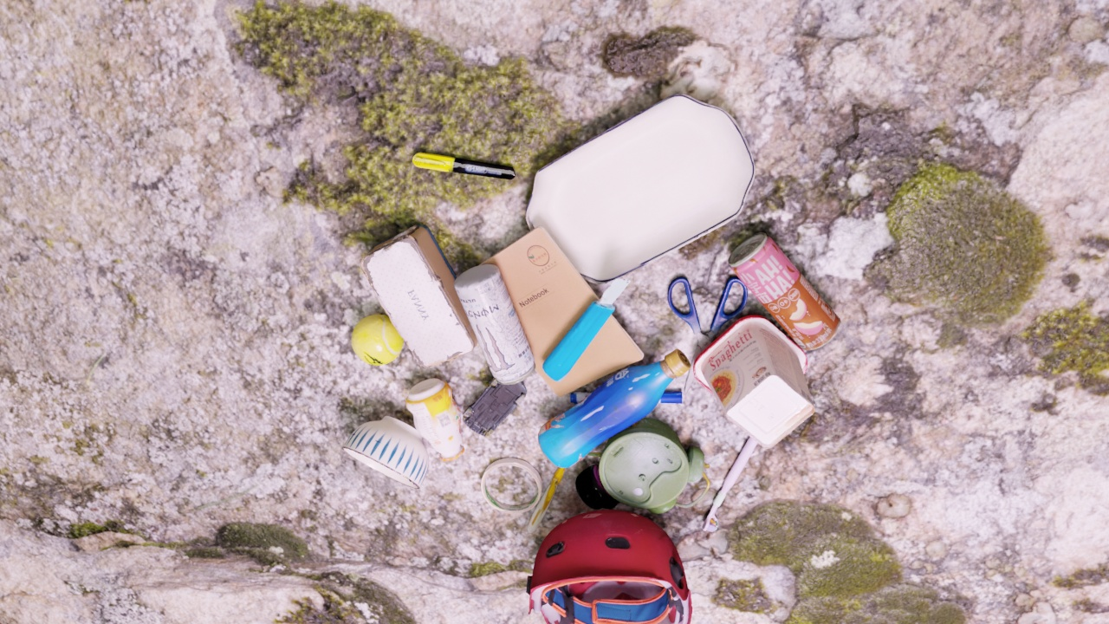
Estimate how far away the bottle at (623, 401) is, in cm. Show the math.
Edges: (542, 452), (686, 357)
Physical span ≈ 21.6 cm
Span in pixels = √((686 − 542)² + (452 − 357)²) = 173 px
Focal length ≈ 800 px
Distance = focal length × physical span ÷ span in pixels = 800 × 21.6 ÷ 173 = 99.9 cm
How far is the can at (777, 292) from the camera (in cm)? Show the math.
Edges: (741, 243), (827, 343)
Physical span ≈ 15.6 cm
Span in pixels = √((827 − 741)² + (343 − 243)²) = 132 px
Distance = focal length × physical span ÷ span in pixels = 800 × 15.6 ÷ 132 = 94.5 cm
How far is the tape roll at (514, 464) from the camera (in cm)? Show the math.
Edges: (480, 484), (542, 484)
Physical span ≈ 8.8 cm
Span in pixels = 542 − 480 = 62 px
Distance = focal length × physical span ÷ span in pixels = 800 × 8.8 ÷ 62 = 113.5 cm
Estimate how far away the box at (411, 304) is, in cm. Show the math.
Edges: (391, 238), (451, 359)
Physical span ≈ 16.9 cm
Span in pixels = √((451 − 391)² + (359 − 238)²) = 135 px
Distance = focal length × physical span ÷ span in pixels = 800 × 16.9 ÷ 135 = 100.1 cm
